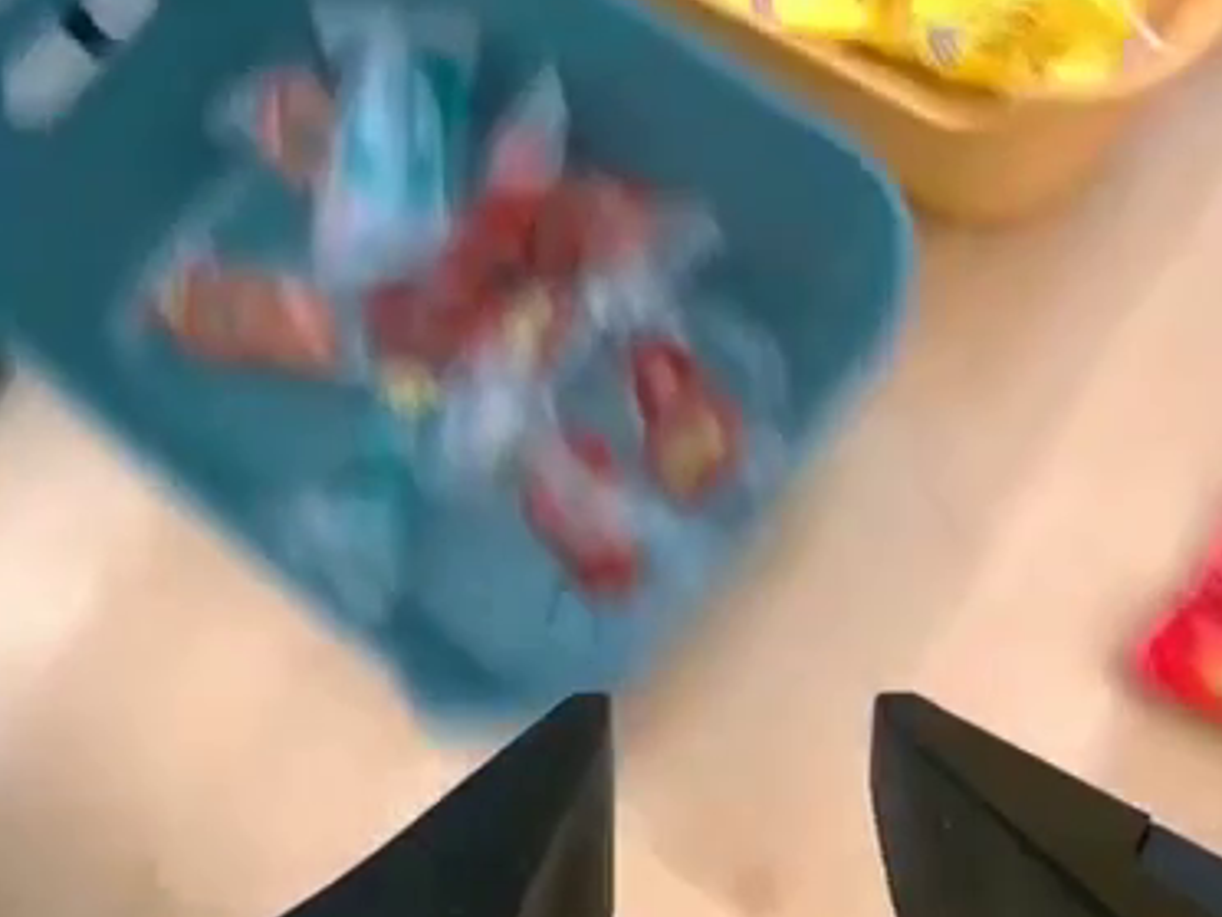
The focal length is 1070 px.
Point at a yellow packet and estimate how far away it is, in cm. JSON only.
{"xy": [1013, 24], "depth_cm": 27.4}
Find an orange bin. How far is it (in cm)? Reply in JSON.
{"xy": [990, 156], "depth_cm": 25.5}
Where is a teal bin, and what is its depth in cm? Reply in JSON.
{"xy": [18, 211], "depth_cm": 25.3}
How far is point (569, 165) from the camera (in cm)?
27.4
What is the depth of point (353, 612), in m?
0.229
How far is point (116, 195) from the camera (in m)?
0.275
